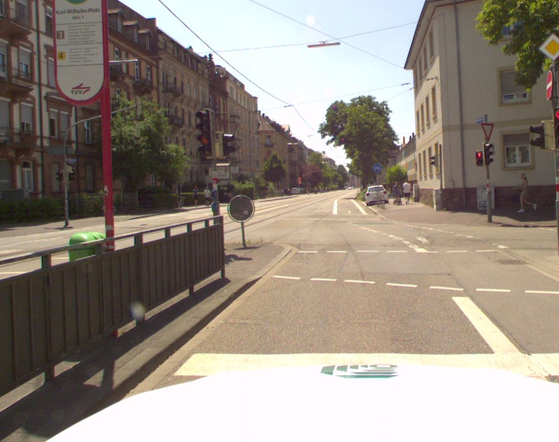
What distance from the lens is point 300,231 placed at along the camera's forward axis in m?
16.3

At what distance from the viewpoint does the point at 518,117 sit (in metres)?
20.1

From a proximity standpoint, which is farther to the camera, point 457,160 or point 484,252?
point 457,160

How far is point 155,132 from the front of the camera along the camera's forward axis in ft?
127

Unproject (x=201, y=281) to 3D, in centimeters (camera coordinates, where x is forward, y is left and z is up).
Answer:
(720, 106, -85)

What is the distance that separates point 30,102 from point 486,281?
34.5m

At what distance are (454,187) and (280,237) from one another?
38.0 feet

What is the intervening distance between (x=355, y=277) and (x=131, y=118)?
37.8 meters

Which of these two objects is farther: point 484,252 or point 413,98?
point 413,98

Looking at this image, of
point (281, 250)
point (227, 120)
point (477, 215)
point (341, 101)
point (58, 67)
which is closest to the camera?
point (58, 67)

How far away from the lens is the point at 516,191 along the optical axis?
67.2 ft

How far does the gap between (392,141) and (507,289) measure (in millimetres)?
56929

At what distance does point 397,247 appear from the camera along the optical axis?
11.5 meters

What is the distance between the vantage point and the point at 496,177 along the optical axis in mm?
20953

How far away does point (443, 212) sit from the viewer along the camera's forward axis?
2148cm

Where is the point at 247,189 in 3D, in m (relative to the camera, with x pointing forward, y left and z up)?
(64.91, 3.75, 4.36)

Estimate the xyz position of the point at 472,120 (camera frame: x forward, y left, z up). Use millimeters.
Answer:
(21261, -9331, 4755)

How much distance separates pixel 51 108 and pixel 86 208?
8.77 metres

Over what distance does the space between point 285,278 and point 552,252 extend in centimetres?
598

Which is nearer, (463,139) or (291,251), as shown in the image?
(291,251)

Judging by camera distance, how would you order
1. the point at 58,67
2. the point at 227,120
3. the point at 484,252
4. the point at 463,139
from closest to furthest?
the point at 58,67, the point at 484,252, the point at 463,139, the point at 227,120

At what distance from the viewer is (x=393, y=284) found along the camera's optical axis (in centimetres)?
735

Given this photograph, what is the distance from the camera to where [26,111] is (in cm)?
3399
